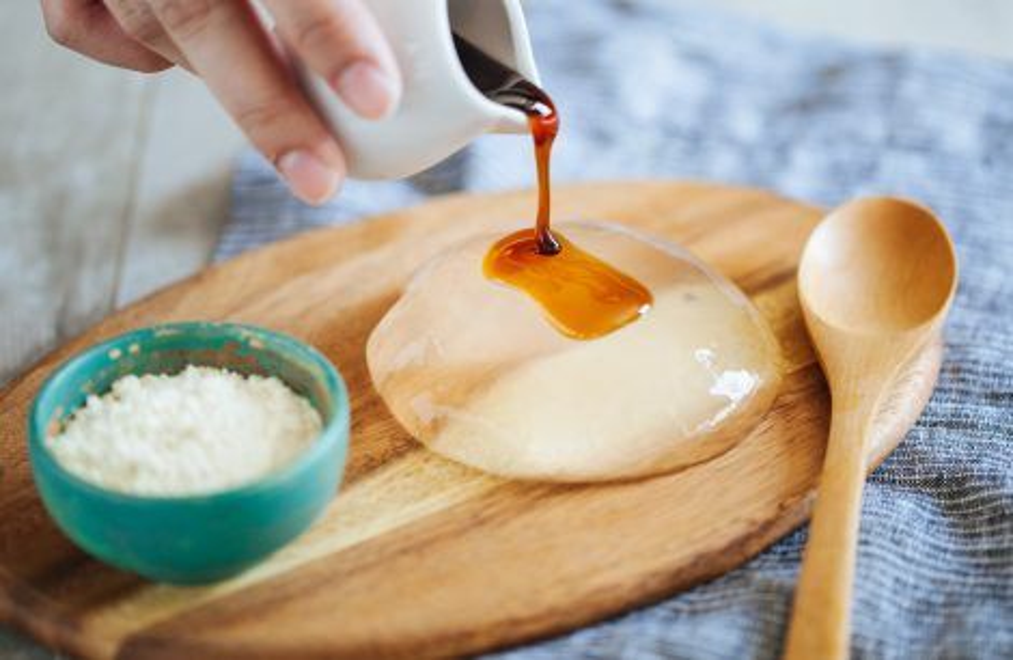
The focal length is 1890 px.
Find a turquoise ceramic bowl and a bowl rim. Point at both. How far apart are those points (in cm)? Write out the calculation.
Turquoise ceramic bowl: at (203, 516), depth ≈ 40.5 cm
Bowl rim: at (227, 495), depth ≈ 40.4 cm
Difference across the image ≈ 0.7 cm
Depth difference = 40.5 - 40.4 = 0.1 cm
Distance = √(difference across the image² + depth difference²) = √(0.7² + 0.1²) = 0.7 cm
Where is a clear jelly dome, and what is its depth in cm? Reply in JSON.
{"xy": [565, 382], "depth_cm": 48.0}
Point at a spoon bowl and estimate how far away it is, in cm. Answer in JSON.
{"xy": [878, 266], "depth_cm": 53.7}
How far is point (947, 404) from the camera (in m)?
0.508
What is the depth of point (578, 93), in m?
0.692
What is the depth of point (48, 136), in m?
0.681
